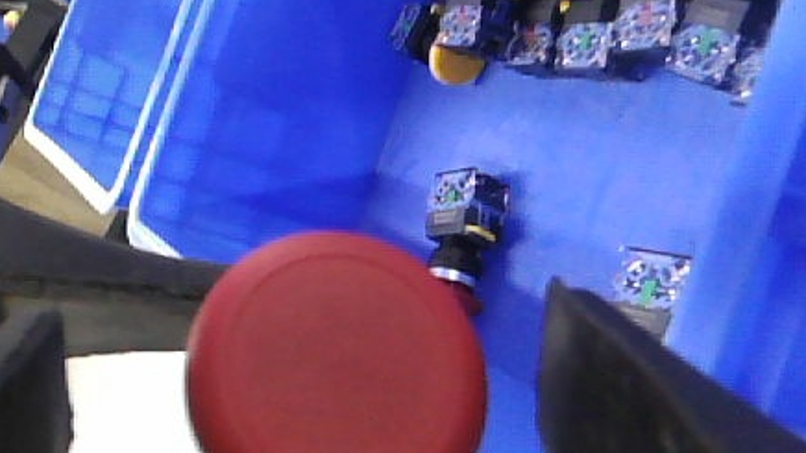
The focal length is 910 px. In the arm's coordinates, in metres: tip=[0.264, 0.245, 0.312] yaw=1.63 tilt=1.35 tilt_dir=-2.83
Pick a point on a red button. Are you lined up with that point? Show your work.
Red button: at (337, 378)
Going straight down, the gripper lands at: (308, 367)
Error right in the image ≈ 0.006 m
Error up in the image ≈ -0.004 m
Image right, in the arm's axes = (cos(yaw), sin(yaw)) = (cos(1.63), sin(1.63)) = (-0.059, 0.998)
Image up, in the arm's axes = (-sin(yaw), cos(yaw)) = (-0.998, -0.059)
Move = error right · image right + error up · image up = 0.006 · (-0.059, 0.998) + (-0.004) · (-0.998, -0.059) = (0.004, 0.006) m
Goal = tip + move = (0.264, 0.245) + (0.004, 0.006) = (0.268, 0.251) m
Distance to move = √(0.004² + 0.006²) = 0.007 m
Lined up (within 0.02 m)? 0.007 < 0.02, so yes
